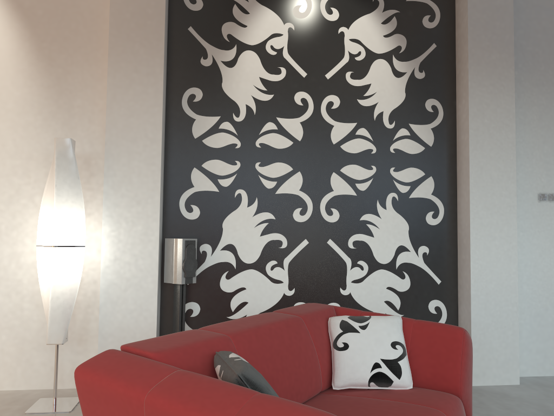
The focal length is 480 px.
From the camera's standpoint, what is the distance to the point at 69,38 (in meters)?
3.67

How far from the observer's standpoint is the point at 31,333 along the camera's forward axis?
352 cm

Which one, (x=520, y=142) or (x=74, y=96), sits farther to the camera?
(x=520, y=142)

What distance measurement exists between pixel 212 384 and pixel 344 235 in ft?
8.45

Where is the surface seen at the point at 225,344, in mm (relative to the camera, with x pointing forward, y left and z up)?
(1929, 206, -549)

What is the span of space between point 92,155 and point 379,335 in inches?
98.1

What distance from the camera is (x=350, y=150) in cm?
391

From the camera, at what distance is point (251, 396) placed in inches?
52.7

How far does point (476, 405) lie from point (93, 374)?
274 centimetres

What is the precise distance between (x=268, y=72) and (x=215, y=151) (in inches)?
30.4

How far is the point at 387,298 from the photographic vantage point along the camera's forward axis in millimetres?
3879

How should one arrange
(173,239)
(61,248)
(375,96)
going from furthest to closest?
1. (375,96)
2. (173,239)
3. (61,248)

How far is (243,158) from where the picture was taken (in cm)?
379

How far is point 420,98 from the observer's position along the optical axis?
13.2 feet

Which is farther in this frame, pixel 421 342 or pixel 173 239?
pixel 173 239

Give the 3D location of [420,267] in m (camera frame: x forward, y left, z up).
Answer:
(3.93, -1.18, -0.49)

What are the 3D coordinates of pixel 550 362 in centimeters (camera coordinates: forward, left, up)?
(403, -230, -129)

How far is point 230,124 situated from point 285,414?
112 inches

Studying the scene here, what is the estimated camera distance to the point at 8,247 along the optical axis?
11.6 feet

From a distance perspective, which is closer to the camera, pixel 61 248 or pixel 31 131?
pixel 61 248

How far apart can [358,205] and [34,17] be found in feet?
9.49

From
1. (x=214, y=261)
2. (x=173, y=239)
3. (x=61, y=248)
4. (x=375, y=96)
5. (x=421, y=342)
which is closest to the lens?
(x=421, y=342)

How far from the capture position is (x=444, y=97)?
4042 mm
